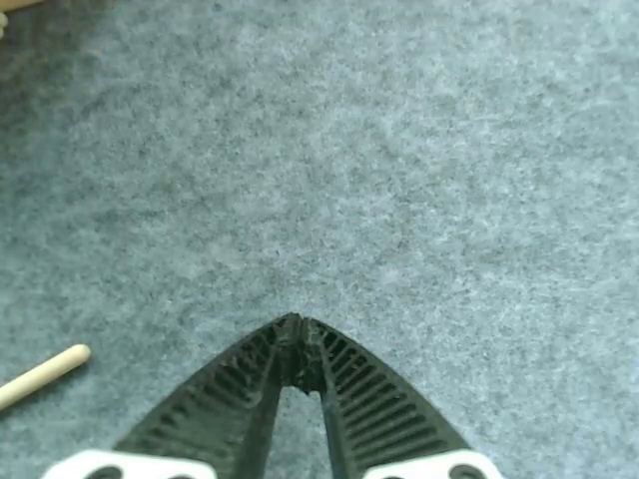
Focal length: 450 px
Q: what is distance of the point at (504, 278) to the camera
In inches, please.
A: about 5.5 in
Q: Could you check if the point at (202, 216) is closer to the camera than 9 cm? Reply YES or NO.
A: NO
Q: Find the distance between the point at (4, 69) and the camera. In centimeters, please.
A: about 15.3 cm
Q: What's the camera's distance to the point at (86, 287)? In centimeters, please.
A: about 14.0 cm
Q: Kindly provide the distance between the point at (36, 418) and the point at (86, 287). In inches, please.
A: about 1.6 in
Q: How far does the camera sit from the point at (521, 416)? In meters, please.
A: about 0.133 m
